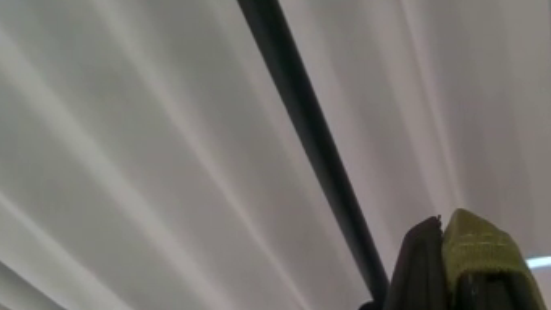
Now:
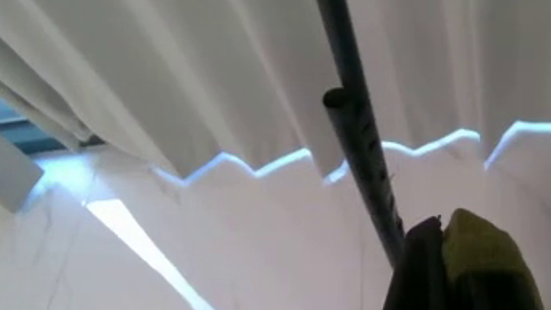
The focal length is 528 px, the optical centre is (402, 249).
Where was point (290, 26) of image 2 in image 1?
[287, 218]
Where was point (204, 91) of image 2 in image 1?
[212, 288]
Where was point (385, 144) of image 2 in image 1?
hidden
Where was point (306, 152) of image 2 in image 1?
out of view
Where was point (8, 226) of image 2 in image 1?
out of view
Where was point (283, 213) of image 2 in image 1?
out of view
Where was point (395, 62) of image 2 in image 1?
[388, 230]
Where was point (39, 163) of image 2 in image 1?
out of view
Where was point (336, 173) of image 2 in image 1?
out of view
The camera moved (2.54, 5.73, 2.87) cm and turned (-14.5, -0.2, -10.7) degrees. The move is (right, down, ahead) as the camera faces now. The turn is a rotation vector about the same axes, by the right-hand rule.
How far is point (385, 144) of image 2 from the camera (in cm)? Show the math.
Match in image 1: hidden, so can't triangulate
Estimated depth ≈ 138.5 cm
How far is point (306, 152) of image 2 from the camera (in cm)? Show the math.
Match in image 1: out of view, so can't triangulate
Estimated depth ≈ 139.6 cm
